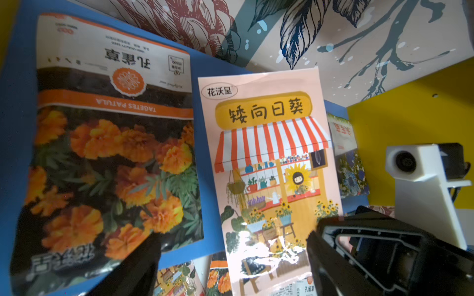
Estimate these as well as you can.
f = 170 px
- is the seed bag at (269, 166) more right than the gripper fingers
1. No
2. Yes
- 2
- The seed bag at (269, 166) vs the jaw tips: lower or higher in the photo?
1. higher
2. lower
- 1
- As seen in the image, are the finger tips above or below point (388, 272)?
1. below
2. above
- 2
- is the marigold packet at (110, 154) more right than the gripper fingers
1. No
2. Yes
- 1
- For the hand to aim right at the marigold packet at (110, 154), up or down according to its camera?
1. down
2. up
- 2
